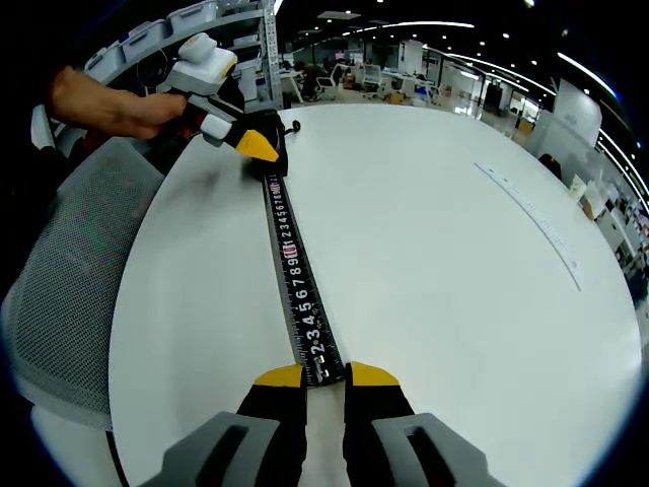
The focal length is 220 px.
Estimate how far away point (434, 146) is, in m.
0.335
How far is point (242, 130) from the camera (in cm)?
19.0
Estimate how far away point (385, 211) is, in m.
0.212
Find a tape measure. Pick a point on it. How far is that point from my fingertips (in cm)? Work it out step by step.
Where the fingertips would meet: pixel (333, 357), depth: about 12.5 cm
Tape measure: pixel (314, 342), depth: about 11.9 cm
Forward = object depth - fingertip depth = 11.9 - 12.5 = -0.6 cm
Right of the fingertips: about -1.1 cm
Down from the fingertips: about -1.3 cm
Distance = sqrt(forward^2 + right^2 + down^2) = sqrt((-0.6)^2 + (-1.1)^2 + (-1.3)^2) = 1.8 cm
